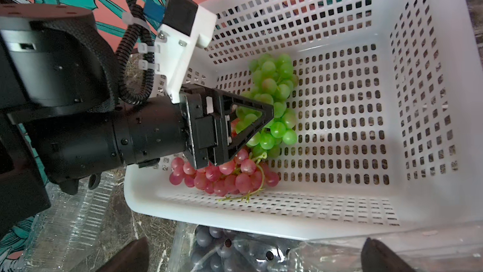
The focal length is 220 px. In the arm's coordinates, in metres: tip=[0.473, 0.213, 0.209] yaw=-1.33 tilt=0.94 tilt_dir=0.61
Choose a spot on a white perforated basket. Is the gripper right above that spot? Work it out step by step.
White perforated basket: pixel (314, 215)
Going straight down, the gripper lands at: (304, 238)
Gap right in the picture ~ 0.006 m
Gap up in the picture ~ 0.015 m
Picture right, in the arm's axes = (cos(yaw), sin(yaw)) = (cos(-1.33), sin(-1.33)) = (0.238, -0.971)
Picture up, in the arm's axes = (-sin(yaw), cos(yaw)) = (0.971, 0.238)
Move = gap right * picture right + gap up * picture up = 0.006 * (0.238, -0.971) + 0.015 * (0.971, 0.238) = (0.016, -0.002) m
Goal = tip + move = (0.473, 0.213) + (0.016, -0.002) = (0.489, 0.211) m
Distance to move = sqrt(0.016**2 + (-0.002)**2) = 0.016 m
Lined up (within 0.02 m)? 0.016 < 0.02, so yes
